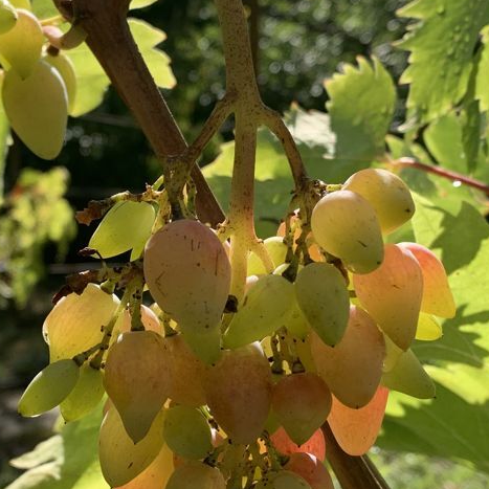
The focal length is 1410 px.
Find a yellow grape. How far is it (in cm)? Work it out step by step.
Pixel: (137, 379)
Endpoints: (136, 441), (138, 331)
Apparent span = sqrt((138 - 136)^2 + (441 - 331)^2) = 110 px
Physical span: about 2.8 cm
Depth = focal length * physical span / apparent span = 1410 * 2.8 / 110 = 35.9 cm
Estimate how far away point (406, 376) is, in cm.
38.6
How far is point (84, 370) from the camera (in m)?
0.387
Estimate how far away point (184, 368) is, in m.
0.376
